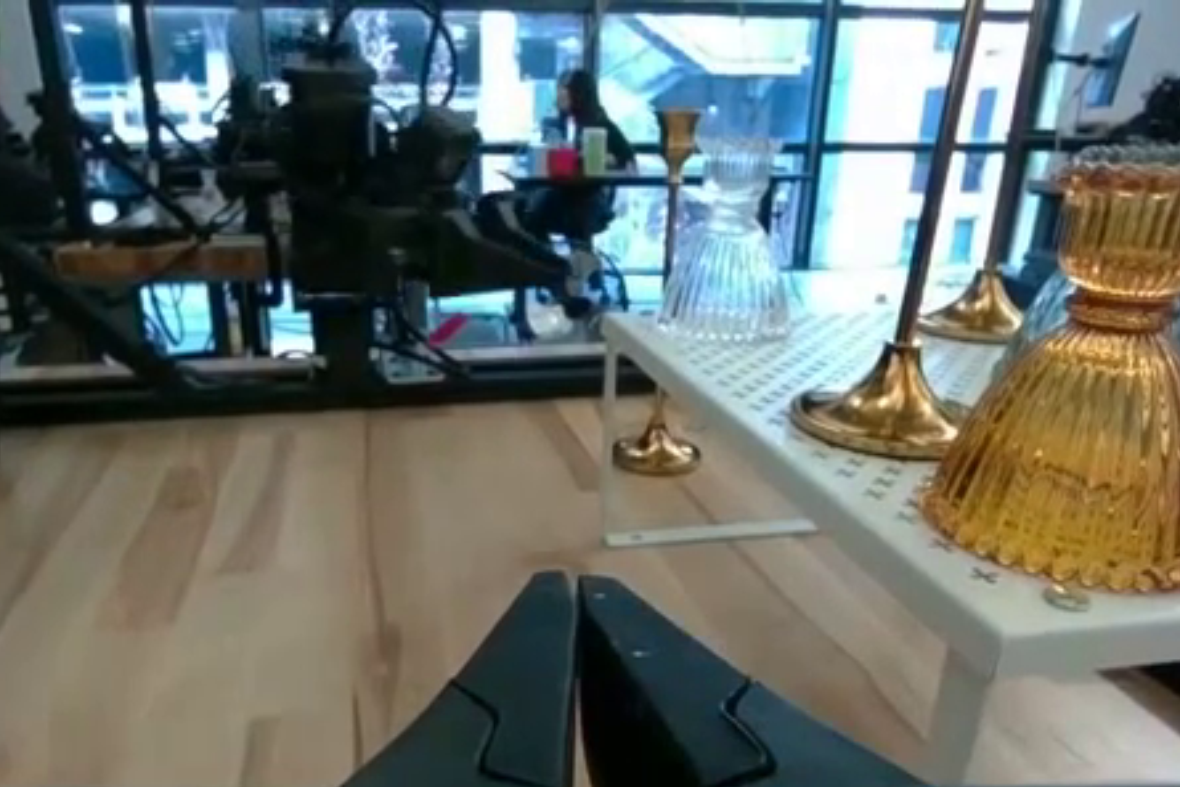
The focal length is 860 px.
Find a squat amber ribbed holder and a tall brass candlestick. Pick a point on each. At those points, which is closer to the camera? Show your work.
Squat amber ribbed holder: at (1077, 480), depth ≈ 19.6 cm
Tall brass candlestick: at (889, 419), depth ≈ 27.5 cm
Compare the depths: 19.6 < 27.5
Closer to the camera: squat amber ribbed holder
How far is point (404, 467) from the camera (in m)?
0.620
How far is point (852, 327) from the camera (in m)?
0.436
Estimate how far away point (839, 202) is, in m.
3.592
